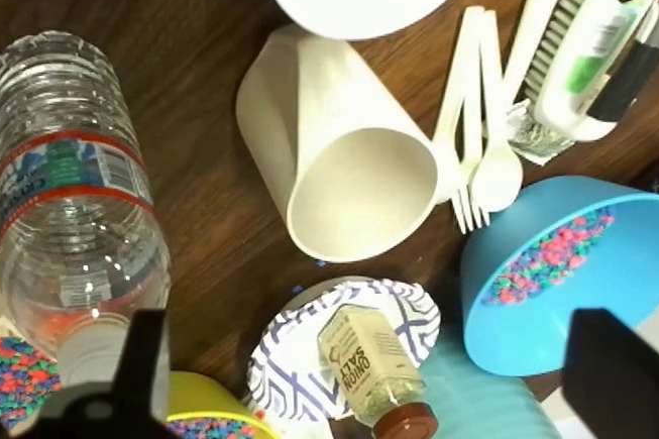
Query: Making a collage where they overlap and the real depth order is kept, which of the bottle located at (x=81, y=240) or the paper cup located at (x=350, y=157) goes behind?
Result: the paper cup
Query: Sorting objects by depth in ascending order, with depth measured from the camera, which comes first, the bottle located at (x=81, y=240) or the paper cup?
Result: the bottle
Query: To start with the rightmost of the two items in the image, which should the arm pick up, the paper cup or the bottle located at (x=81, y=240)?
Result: the paper cup
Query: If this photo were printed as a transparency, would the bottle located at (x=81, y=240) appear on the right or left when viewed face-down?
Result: right
